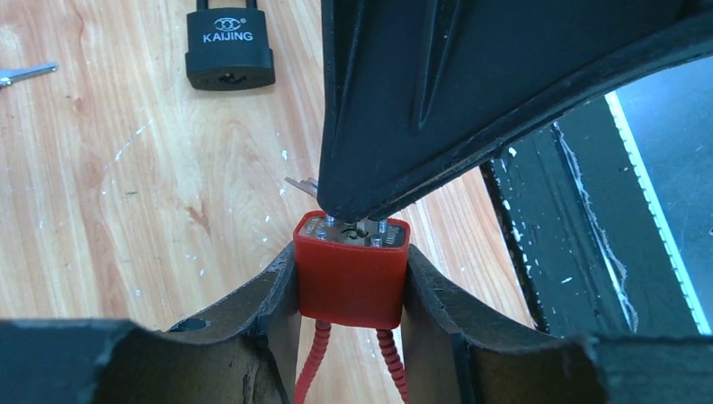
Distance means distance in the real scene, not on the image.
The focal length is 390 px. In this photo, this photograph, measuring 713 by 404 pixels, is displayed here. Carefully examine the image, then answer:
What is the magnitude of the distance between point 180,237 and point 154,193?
0.112 feet

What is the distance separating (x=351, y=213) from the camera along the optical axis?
102 mm

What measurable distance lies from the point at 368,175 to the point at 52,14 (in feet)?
0.990

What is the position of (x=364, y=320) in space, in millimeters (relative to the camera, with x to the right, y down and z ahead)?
(2, 35, 116)

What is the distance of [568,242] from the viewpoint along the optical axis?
29.3 cm

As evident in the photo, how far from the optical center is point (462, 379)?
60 mm

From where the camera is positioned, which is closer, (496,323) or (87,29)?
(496,323)

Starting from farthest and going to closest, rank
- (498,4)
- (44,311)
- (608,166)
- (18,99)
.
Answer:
(608,166), (18,99), (44,311), (498,4)

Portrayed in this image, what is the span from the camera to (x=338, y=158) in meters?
0.099

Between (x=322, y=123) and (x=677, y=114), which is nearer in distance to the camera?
(x=322, y=123)

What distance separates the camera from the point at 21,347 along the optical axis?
0.108 ft

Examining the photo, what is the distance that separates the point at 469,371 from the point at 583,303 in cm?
28.0

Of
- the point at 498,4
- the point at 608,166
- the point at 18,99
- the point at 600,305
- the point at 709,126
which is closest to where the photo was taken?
the point at 498,4

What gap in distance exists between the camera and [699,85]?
1.103ft

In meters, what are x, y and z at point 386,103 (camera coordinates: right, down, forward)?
(0.007, -0.022, 0.087)

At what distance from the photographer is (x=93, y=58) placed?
0.877ft

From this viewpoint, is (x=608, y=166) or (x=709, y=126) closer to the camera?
(x=608, y=166)

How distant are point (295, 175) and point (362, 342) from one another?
4.82 inches

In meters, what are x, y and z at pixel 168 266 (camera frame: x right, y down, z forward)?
(-0.122, 0.042, 0.250)

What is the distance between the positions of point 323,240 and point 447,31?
6.1 centimetres

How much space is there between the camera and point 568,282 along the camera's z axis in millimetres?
288

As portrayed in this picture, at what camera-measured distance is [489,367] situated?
0.161 feet

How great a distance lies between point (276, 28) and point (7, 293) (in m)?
0.247
